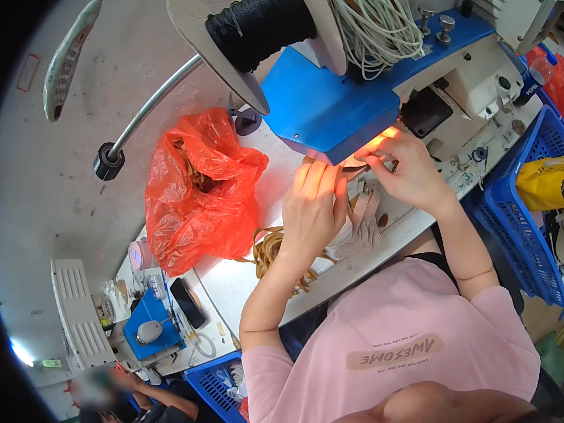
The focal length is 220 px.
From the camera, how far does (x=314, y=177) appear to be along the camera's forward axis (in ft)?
0.823

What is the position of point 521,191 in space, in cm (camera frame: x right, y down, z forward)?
(59.2, -5.2, 28.6)

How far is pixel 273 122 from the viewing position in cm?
18.9

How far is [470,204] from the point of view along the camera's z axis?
0.523m

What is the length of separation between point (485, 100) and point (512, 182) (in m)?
0.273

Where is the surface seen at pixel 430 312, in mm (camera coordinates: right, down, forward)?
(201, 144, 226)

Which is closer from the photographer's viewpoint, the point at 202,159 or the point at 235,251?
the point at 202,159

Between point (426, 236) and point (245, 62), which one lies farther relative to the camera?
point (426, 236)

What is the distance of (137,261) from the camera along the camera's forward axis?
50.9cm

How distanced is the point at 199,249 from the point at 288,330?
46.5 centimetres

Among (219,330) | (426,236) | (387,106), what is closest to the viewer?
(387,106)

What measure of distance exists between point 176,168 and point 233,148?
13.9 centimetres

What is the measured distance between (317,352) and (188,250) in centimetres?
35.7

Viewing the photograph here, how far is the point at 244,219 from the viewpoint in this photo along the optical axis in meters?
0.442

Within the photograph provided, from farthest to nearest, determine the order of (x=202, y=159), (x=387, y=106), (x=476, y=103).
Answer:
(x=202, y=159), (x=476, y=103), (x=387, y=106)

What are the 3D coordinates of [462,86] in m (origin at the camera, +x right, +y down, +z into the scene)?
(0.237, -0.176, 0.180)

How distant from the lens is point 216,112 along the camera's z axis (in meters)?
0.475

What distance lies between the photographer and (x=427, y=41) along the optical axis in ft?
0.439

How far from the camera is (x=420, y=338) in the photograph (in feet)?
0.635

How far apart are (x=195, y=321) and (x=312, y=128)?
0.639m

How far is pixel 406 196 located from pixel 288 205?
138 millimetres

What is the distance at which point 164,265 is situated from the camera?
0.491 meters

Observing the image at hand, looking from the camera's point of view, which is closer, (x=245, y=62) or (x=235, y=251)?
(x=245, y=62)
